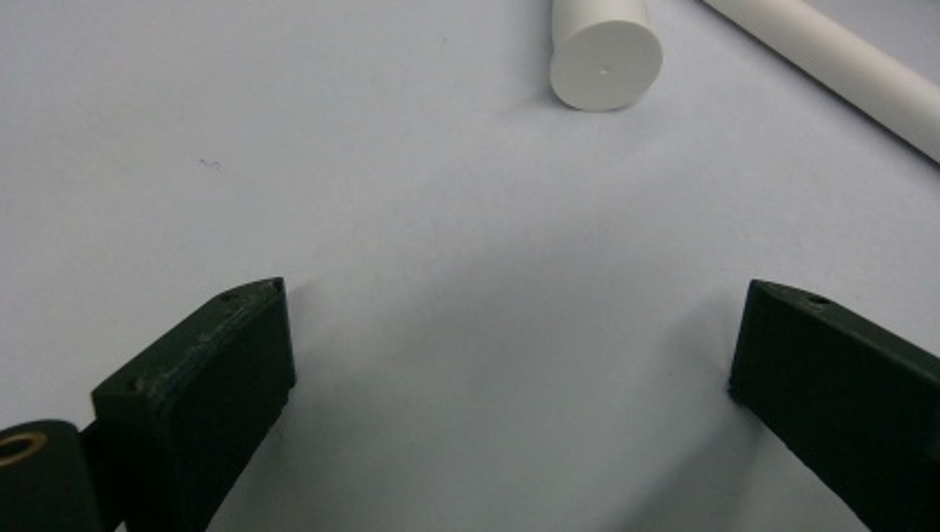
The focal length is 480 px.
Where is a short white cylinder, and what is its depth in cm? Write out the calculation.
Position in the image: (604, 56)
Endpoints: (553, 56), (661, 56)
Size in pixels = 661 − 553 = 108 px
Real size ≈ 2.6 cm
Distance from the camera = focal length × real size / size in pixels = 480 × 2.6 / 108 = 11.6 cm
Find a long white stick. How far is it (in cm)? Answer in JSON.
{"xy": [841, 67], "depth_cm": 12.4}
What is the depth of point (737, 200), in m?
0.12
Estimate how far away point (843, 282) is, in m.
0.10
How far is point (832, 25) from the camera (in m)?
0.13
